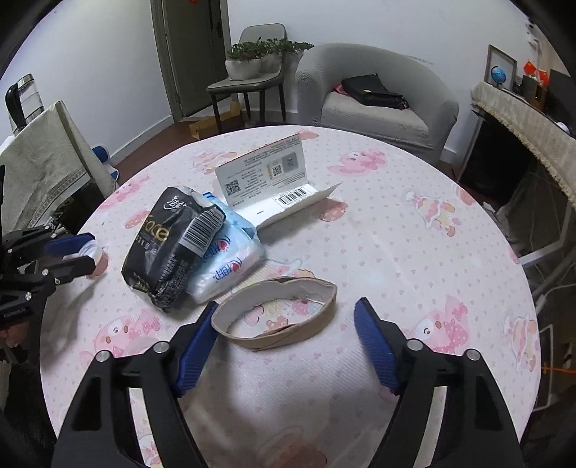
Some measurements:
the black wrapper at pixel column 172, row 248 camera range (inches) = 4.3
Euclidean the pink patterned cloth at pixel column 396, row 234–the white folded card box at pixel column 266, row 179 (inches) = 4.4
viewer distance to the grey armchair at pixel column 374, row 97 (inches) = 32.1
